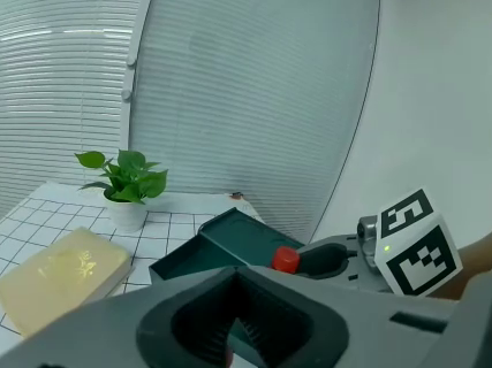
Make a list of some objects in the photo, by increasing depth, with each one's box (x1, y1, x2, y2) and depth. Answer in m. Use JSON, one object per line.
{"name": "red bottle cap", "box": [272, 246, 300, 274], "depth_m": 0.189}
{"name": "green potted plant", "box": [75, 150, 168, 232], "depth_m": 0.355}
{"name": "dark green box", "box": [150, 208, 303, 368], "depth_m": 0.366}

